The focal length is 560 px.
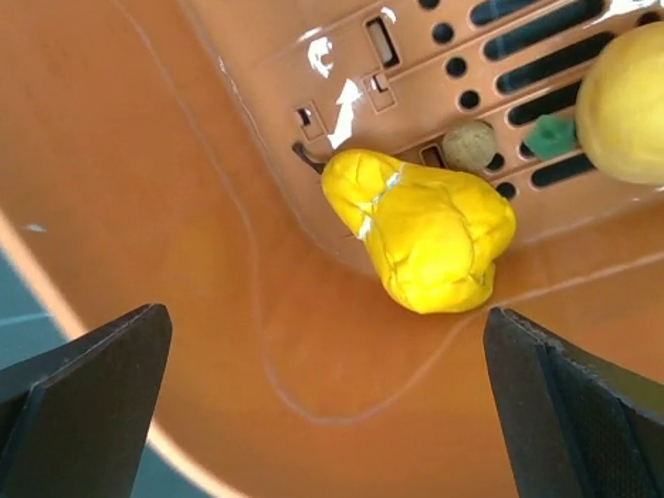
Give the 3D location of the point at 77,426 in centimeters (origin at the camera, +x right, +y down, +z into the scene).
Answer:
(-4.5, 3.1, 9.7)

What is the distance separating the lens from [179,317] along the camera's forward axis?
0.622 feet

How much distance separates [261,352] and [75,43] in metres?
0.13

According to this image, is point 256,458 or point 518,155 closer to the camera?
point 256,458

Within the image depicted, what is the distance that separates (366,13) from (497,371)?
17.3 cm

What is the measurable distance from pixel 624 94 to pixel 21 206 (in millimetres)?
195

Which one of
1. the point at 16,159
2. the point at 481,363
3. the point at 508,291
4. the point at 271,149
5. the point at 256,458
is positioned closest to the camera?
the point at 16,159

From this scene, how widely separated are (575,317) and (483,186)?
2.52 inches

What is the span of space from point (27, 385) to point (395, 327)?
18.5cm

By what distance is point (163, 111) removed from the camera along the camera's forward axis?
21.7cm

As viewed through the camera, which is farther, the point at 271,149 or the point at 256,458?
the point at 271,149

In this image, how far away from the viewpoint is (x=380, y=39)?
0.25 meters

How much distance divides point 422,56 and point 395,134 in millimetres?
37

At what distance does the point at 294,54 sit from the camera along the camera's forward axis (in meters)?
0.26

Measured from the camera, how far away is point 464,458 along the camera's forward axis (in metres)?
0.19

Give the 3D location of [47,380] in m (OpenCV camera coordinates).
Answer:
(-0.046, 0.021, 0.089)

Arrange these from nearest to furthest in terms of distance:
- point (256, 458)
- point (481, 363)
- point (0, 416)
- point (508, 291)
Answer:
point (0, 416) < point (256, 458) < point (481, 363) < point (508, 291)

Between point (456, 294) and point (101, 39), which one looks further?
point (456, 294)

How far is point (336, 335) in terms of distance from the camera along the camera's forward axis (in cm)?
24.6

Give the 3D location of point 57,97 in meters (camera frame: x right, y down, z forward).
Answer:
(-0.085, -0.047, 0.171)

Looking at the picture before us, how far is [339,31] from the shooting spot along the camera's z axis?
249mm

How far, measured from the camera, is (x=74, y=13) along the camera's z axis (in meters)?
0.19

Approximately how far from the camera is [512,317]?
13.0 cm
